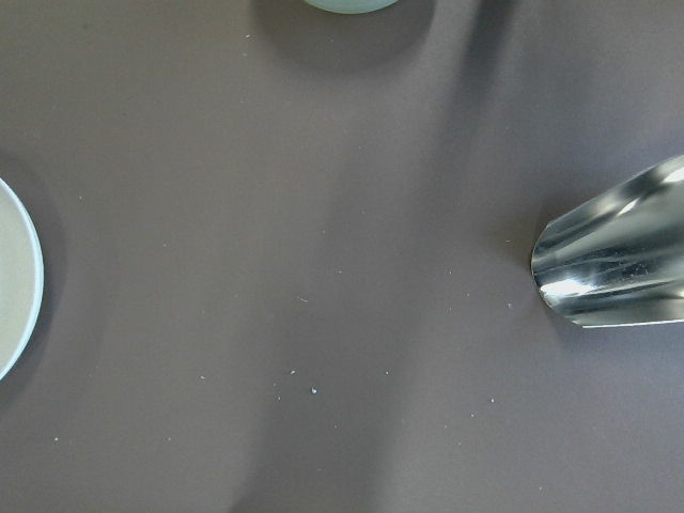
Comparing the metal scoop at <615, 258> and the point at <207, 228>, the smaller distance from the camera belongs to the metal scoop at <615, 258>.
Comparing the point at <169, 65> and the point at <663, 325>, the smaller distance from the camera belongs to the point at <663, 325>.
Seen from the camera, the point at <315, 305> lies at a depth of 34 cm.
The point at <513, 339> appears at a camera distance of 32 cm.
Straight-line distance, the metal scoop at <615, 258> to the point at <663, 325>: 6 cm.
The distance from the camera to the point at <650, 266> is 30 cm.
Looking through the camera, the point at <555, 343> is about 32 cm away.
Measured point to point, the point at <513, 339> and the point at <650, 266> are 9 cm apart.
